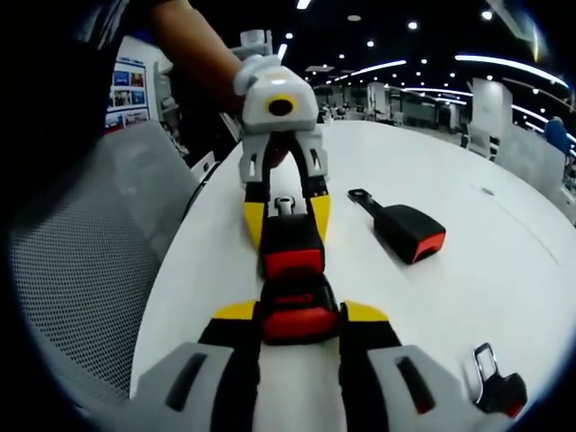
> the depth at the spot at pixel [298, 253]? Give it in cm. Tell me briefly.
The distance between the lens and the spot at pixel [298, 253] is 13.8 cm.
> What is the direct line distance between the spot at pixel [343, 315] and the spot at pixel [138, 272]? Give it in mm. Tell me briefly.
The distance from the spot at pixel [343, 315] to the spot at pixel [138, 272] is 217 mm.
